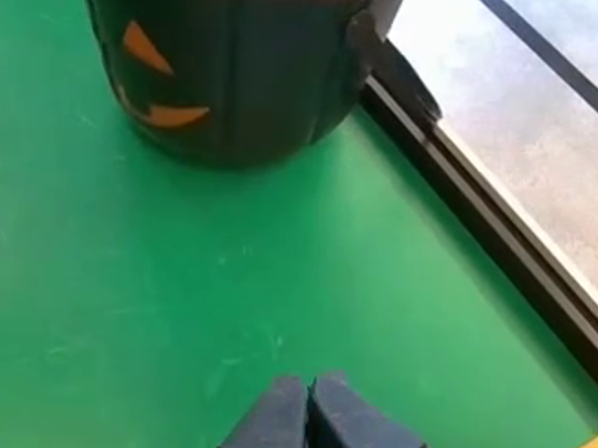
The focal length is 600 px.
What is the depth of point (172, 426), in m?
0.28
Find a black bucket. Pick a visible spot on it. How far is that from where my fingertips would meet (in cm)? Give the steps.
Where the fingertips would meet: at (309, 397), depth ~ 10.9 cm
Black bucket: at (240, 57), depth ~ 25.6 cm
Forward = object depth - fingertip depth = 25.6 - 10.9 = 14.7 cm
Right of the fingertips ~ -1.5 cm
Down from the fingertips ~ -12.1 cm
Straight-line distance = sqrt(forward**2 + right**2 + down**2) = sqrt(14.7**2 + (-1.5)**2 + (-12.1)**2) = 19.1 cm
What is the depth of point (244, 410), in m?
0.29
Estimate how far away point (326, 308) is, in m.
0.32
